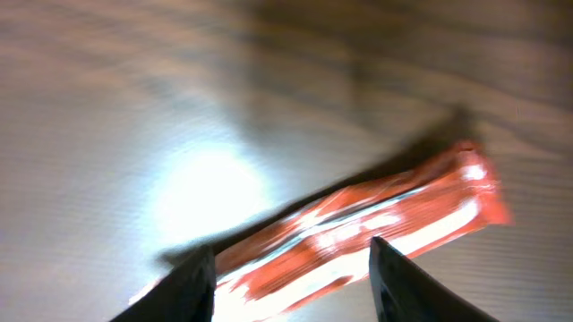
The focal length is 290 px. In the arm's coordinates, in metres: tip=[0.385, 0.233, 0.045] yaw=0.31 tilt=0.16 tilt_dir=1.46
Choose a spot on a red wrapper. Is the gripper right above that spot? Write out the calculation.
Red wrapper: pixel (421, 207)
Where the gripper would land: (277, 197)
Gap right in the image ~ 0.070 m
Gap up in the image ~ -0.001 m
Image right, in the arm's axes = (cos(yaw), sin(yaw)) = (cos(0.31), sin(0.31)) = (0.952, 0.305)
Image up, in the arm's axes = (-sin(yaw), cos(yaw)) = (-0.305, 0.952)
Move = gap right * image right + gap up * image up = 0.070 * (0.952, 0.305) + (-0.001) * (-0.305, 0.952) = (0.067, 0.020) m
Goal = tip + move = (0.385, 0.233) + (0.067, 0.020) = (0.452, 0.253) m
Distance to move = sqrt(0.067**2 + 0.020**2) = 0.070 m
Lined up (within 0.02 m)? 0.070 >= 0.02, so no
